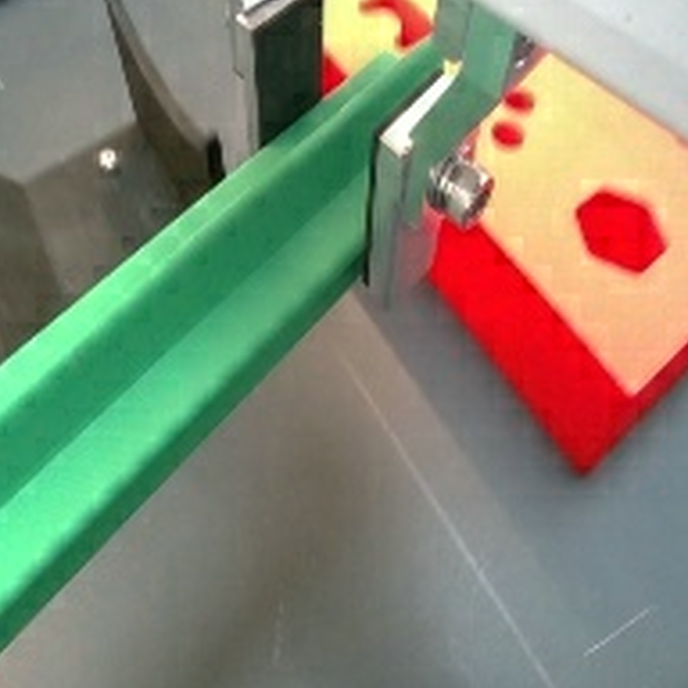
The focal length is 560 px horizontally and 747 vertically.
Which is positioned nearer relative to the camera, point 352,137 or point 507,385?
point 352,137

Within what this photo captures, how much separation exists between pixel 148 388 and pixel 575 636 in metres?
0.17

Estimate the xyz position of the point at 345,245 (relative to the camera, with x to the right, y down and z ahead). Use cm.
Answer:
(0.0, -1.8, 13.5)

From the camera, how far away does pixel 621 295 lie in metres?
0.21

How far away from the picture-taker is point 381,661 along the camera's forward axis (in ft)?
0.67

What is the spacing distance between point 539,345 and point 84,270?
0.21 meters

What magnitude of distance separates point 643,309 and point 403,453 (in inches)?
3.94

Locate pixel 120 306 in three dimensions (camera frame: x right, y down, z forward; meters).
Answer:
(-0.044, -0.006, 0.108)

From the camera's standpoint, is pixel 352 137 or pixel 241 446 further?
pixel 241 446

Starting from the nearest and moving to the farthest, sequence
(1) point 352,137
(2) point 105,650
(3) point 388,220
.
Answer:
(3) point 388,220, (1) point 352,137, (2) point 105,650

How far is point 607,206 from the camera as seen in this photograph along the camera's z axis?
242 millimetres

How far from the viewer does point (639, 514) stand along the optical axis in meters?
0.23

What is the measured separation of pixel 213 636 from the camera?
206 millimetres

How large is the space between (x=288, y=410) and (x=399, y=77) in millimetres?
131

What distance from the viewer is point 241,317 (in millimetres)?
124

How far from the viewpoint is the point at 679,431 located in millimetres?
245

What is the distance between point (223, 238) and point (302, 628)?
0.13 metres

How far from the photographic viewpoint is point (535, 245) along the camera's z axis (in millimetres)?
224

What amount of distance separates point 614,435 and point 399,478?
8.4cm

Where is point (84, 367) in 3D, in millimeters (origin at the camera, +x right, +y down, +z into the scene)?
(-50, 3, 106)

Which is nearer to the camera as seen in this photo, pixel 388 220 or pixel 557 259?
pixel 388 220

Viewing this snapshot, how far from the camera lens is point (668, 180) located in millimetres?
240

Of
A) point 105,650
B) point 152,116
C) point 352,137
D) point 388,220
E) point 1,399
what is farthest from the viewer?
point 152,116
